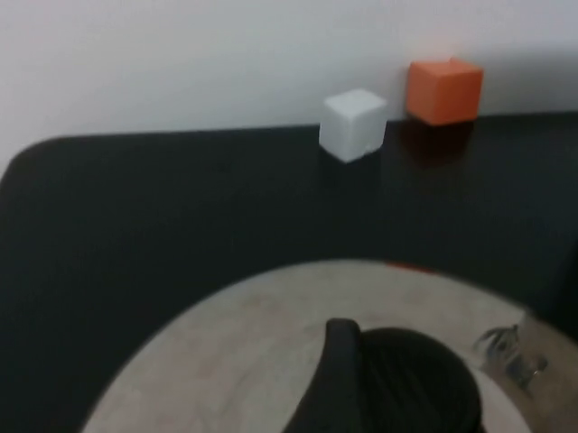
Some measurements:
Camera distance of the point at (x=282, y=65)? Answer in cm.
~35.7 cm
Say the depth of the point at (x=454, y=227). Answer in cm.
~28.3 cm
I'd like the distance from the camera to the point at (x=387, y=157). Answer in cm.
~34.5 cm
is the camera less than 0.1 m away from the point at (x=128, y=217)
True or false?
false
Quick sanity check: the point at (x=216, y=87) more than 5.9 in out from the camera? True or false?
true
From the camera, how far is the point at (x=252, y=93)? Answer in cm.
~36.5 cm
